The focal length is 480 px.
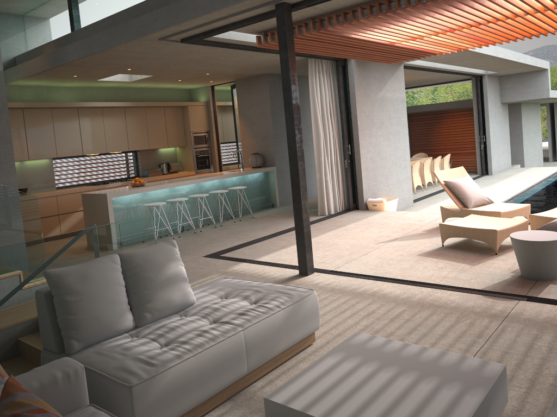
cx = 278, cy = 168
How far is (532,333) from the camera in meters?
3.38

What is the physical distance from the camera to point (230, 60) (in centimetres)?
841

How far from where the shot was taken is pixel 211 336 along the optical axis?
283 cm

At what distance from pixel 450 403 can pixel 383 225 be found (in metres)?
5.60

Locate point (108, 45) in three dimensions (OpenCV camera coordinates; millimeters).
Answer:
(-2308, -1671, 6526)

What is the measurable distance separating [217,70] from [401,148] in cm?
433

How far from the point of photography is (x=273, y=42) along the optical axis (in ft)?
20.6

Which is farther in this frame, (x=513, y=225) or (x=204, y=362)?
(x=513, y=225)

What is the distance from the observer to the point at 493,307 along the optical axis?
3919mm

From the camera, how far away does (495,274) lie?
15.7 ft

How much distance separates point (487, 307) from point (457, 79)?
45.5 feet

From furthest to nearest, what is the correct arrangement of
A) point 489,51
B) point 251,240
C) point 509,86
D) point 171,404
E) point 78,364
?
point 509,86, point 489,51, point 251,240, point 171,404, point 78,364

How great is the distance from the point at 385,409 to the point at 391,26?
189 inches

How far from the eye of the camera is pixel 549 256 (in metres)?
4.42

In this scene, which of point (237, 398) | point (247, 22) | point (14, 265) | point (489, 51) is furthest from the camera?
point (489, 51)

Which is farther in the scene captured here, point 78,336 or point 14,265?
point 14,265

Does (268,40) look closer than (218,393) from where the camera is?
No

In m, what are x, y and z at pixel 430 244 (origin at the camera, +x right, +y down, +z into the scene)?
(1.97, 0.99, 6.23)

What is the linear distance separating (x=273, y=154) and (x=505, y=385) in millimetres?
8406

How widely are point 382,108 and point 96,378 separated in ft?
27.6

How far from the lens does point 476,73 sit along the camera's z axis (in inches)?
586

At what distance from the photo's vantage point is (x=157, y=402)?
2.43 meters

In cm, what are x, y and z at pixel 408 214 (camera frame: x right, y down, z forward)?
(228, 82, 842)
